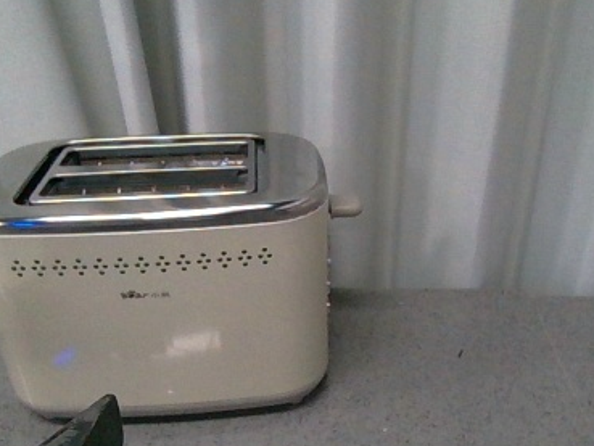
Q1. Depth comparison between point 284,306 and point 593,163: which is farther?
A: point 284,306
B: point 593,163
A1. B

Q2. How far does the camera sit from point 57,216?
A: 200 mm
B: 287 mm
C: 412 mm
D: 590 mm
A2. C

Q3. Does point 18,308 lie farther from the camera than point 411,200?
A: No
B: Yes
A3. A

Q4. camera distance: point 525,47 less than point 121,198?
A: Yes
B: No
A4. B

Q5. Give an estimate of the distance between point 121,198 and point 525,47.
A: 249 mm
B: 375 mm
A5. B

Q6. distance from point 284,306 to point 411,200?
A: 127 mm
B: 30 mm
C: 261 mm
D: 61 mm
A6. C

